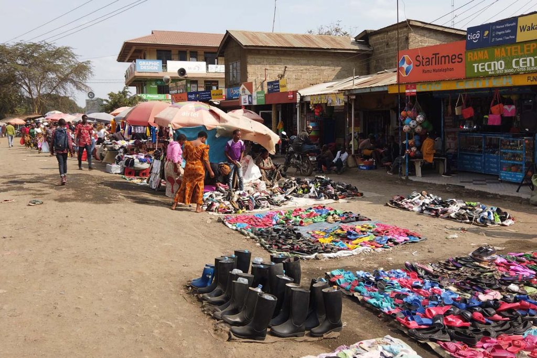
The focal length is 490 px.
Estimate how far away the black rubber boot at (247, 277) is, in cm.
530.1
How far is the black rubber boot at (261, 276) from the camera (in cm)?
545.7
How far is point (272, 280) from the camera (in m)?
5.336
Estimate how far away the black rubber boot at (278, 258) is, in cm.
591.4
